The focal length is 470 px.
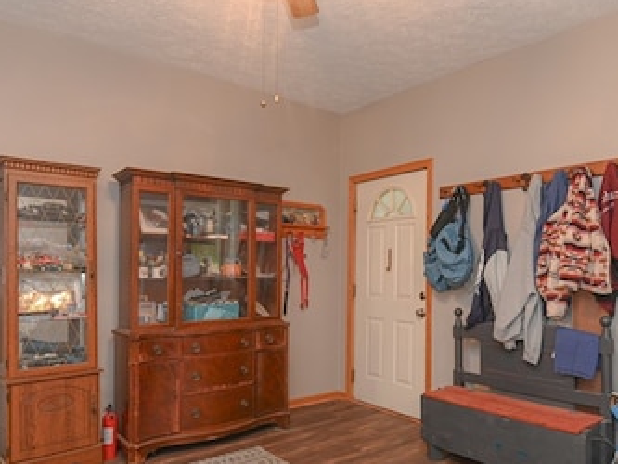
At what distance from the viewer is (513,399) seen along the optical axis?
9.72ft

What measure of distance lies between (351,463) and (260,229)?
1999mm

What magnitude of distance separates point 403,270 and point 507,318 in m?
1.33

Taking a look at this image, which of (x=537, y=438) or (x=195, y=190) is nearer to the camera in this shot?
(x=537, y=438)

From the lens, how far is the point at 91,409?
3247 millimetres

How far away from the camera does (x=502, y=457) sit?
266cm

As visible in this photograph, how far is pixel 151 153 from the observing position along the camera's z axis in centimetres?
399

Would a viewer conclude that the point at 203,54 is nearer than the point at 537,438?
No

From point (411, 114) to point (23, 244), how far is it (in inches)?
125

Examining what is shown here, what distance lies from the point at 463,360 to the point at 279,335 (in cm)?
152

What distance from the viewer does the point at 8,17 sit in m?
3.48

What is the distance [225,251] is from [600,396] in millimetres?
2907

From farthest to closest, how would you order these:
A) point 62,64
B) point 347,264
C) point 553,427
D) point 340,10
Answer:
point 347,264, point 62,64, point 340,10, point 553,427

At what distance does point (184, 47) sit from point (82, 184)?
1.26m

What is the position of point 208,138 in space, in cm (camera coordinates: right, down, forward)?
(-82, -79, 425)

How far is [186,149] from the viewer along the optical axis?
414 centimetres

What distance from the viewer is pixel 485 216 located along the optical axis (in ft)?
11.4

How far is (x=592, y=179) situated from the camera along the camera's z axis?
2.88 m

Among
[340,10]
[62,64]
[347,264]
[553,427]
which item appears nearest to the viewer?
[553,427]

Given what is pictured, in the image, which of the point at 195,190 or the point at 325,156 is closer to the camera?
the point at 195,190

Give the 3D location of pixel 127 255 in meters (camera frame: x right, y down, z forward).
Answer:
(-1.27, 0.19, 3.56)

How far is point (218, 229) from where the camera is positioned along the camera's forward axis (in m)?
3.91

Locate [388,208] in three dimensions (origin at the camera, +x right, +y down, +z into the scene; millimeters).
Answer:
(797, -207, 4464)
